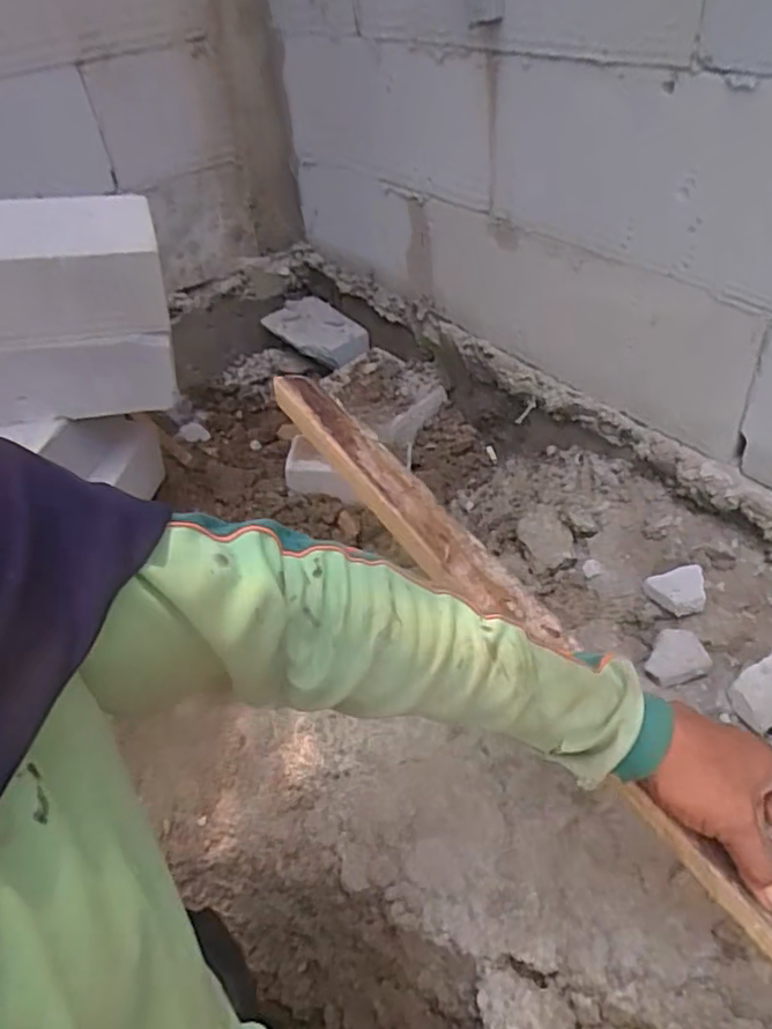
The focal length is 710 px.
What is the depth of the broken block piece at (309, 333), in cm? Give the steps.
Edges: (285, 302), (363, 355)
True size ≈ 19.4 cm
Size in pixels = √((363 - 285)² + (355 - 302)²) = 94 px
Depth = focal length · true size / size in pixels = 710 · 19.4 / 94 = 146.5 cm
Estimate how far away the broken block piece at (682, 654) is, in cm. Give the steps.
Edges: (644, 663), (712, 663)
True size ≈ 7.1 cm
Size in pixels = 712 - 644 = 68 px
Depth = focal length · true size / size in pixels = 710 · 7.1 / 68 = 74.1 cm
